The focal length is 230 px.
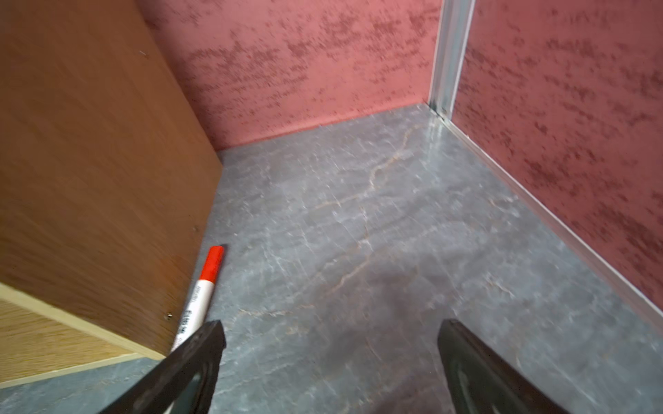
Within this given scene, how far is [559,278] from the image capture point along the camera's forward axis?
0.197 meters

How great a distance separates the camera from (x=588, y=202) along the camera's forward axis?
0.242 m

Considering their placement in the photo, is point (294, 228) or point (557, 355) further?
point (294, 228)

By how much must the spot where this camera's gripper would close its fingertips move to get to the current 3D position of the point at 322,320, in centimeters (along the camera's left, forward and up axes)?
(0.5, 10.6, -4.4)

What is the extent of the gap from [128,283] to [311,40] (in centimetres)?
36.0

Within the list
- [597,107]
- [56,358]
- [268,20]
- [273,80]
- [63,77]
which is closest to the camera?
[63,77]

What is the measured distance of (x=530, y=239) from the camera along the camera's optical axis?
0.728ft

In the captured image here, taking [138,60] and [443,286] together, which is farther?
[138,60]

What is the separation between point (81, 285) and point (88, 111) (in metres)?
0.116

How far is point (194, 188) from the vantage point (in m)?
0.286

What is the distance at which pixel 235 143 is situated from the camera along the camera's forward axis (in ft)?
1.412

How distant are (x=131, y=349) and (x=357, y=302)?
7.07 inches

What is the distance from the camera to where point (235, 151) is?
407 mm

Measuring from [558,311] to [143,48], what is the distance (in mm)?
439

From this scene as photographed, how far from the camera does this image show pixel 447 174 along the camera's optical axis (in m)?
0.291

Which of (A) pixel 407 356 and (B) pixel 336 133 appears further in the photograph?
(B) pixel 336 133

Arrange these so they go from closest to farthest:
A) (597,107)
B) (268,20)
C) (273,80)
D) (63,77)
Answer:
1. (63,77)
2. (597,107)
3. (268,20)
4. (273,80)

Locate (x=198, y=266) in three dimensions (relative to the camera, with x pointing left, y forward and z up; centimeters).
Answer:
(14.3, 25.7, -6.5)

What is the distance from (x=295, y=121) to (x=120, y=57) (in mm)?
255

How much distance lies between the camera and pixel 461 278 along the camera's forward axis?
20.8 centimetres

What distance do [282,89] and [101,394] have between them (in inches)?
15.54

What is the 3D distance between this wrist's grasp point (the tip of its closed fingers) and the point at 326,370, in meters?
0.107

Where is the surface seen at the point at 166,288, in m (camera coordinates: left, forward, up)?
(0.147, 0.212, -0.073)

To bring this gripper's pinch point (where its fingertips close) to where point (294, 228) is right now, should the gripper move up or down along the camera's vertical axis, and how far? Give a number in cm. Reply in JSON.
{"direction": "up", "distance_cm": 2.3}

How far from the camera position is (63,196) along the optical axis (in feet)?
0.473

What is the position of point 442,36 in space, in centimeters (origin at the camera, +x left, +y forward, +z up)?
(-18.5, 37.0, 24.9)

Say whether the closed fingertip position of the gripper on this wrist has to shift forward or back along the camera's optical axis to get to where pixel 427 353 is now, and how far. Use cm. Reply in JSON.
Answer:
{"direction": "forward", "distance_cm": 8.0}
